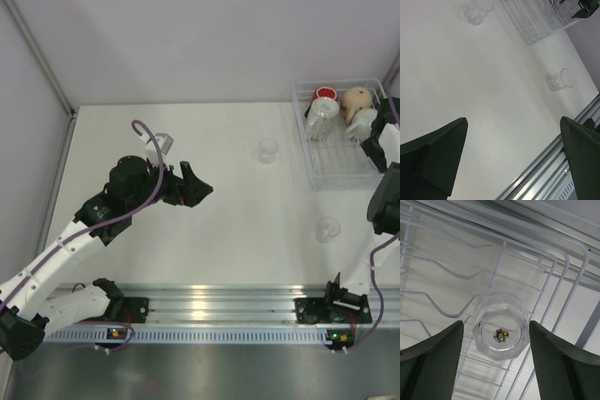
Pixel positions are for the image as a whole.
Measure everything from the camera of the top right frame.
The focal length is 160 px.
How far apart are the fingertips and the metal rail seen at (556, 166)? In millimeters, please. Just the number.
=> 407
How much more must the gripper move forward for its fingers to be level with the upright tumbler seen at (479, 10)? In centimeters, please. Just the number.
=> 35.5
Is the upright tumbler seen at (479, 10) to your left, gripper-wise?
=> yes
